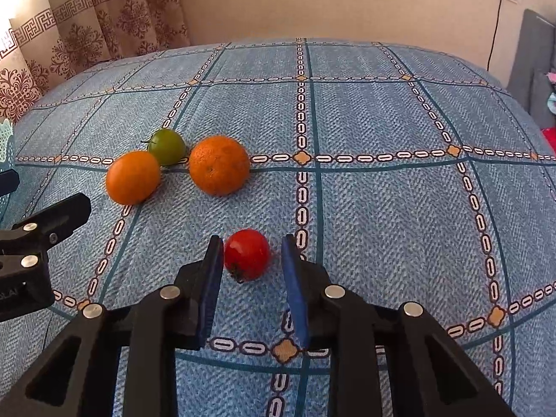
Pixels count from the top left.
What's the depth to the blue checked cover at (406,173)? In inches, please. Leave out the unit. 6
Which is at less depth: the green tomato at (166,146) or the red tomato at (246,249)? red tomato
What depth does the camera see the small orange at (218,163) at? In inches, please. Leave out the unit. 6
